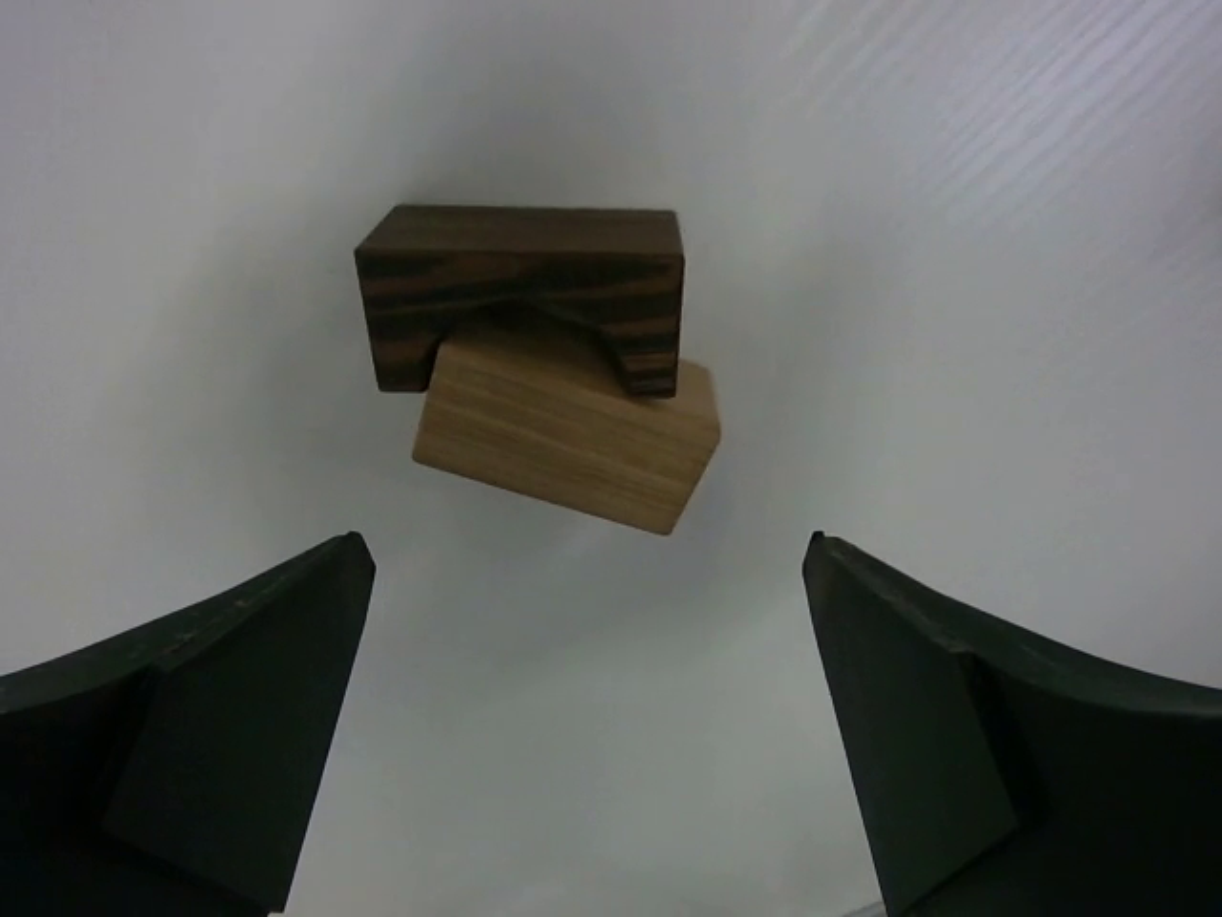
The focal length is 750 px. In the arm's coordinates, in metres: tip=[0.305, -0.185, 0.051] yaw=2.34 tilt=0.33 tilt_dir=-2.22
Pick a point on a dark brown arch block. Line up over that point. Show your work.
Dark brown arch block: at (600, 272)
Spot straight below the gripper: (590, 509)
Error right in the image ≈ 0.003 m
Error up in the image ≈ 0.052 m
Image right, in the arm's axes = (cos(yaw), sin(yaw)) = (cos(2.34), sin(2.34)) = (-0.696, 0.718)
Image up, in the arm's axes = (-sin(yaw), cos(yaw)) = (-0.718, -0.696)
Move = error right · image right + error up · image up = 0.003 · (-0.696, 0.718) + 0.052 · (-0.718, -0.696) = (-0.039, -0.034) m
Target = tip + move = (0.305, -0.185) + (-0.039, -0.034) = (0.266, -0.219) m
Length of the move = √((-0.039)² + (-0.034)²) = 0.052 m
Lined up before the move (within 0.02 m)? 0.052 ≥ 0.02, so no
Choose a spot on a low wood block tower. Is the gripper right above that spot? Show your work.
Low wood block tower: at (531, 319)
Spot straight below the gripper: (590, 509)
Error right in the image ≈ -0.012 m
Error up in the image ≈ 0.038 m
Image right, in the arm's axes = (cos(yaw), sin(yaw)) = (cos(2.34), sin(2.34)) = (-0.696, 0.718)
Image up, in the arm's axes = (-sin(yaw), cos(yaw)) = (-0.718, -0.696)
Move = error right · image right + error up · image up = -0.012 · (-0.696, 0.718) + 0.038 · (-0.718, -0.696) = (-0.019, -0.035) m
Target = tip + move = (0.305, -0.185) + (-0.019, -0.035) = (0.286, -0.220) m
Length of the move = √((-0.019)² + (-0.035)²) = 0.040 m
Lined up (within 0.02 m)? 0.040 ≥ 0.02, so no
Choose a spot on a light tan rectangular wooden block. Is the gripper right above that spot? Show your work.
Light tan rectangular wooden block: at (527, 415)
Spot straight below the gripper: (590, 509)
Error right in the image ≈ -0.012 m
Error up in the image ≈ 0.023 m
Image right, in the arm's axes = (cos(yaw), sin(yaw)) = (cos(2.34), sin(2.34)) = (-0.696, 0.718)
Image up, in the arm's axes = (-sin(yaw), cos(yaw)) = (-0.718, -0.696)
Move = error right · image right + error up · image up = -0.012 · (-0.696, 0.718) + 0.023 · (-0.718, -0.696) = (-0.008, -0.025) m
Target = tip + move = (0.305, -0.185) + (-0.008, -0.025) = (0.297, -0.210) m
Length of the move = √((-0.008)² + (-0.025)²) = 0.026 m
Lined up (within 0.02 m)? 0.026 ≥ 0.02, so no
